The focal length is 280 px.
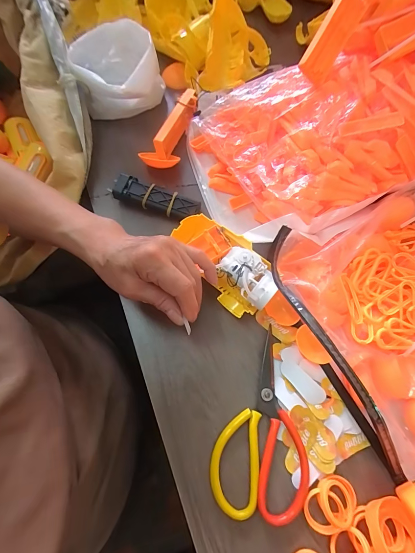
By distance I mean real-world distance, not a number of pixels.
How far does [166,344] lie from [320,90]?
33.6cm

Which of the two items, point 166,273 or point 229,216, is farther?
point 229,216

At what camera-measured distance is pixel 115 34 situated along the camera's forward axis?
408 mm

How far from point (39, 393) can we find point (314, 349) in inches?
10.37

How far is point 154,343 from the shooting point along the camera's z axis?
318mm

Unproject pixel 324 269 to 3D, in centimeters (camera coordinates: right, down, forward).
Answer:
(12.1, -0.7, 29.2)

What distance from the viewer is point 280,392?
0.979 feet

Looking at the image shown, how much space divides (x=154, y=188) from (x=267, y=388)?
10.66 inches

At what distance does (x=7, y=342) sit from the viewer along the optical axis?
0.746 feet

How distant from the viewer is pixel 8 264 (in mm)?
355

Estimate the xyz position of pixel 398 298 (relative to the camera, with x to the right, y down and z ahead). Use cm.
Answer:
(19.9, 2.3, 29.6)

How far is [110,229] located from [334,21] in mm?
326

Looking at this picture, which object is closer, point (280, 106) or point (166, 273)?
point (166, 273)

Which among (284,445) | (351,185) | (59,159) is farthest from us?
(59,159)

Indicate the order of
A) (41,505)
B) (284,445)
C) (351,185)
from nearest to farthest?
(41,505) < (284,445) < (351,185)

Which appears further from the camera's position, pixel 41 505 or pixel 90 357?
pixel 90 357

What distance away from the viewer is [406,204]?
319 millimetres

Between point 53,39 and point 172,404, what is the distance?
50.9cm

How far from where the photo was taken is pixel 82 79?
1.241 ft

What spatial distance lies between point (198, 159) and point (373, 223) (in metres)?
0.238

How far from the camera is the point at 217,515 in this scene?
10.30 inches

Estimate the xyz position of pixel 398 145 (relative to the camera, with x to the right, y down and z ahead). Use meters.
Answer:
(0.200, -0.138, 0.297)

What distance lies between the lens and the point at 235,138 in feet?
1.170
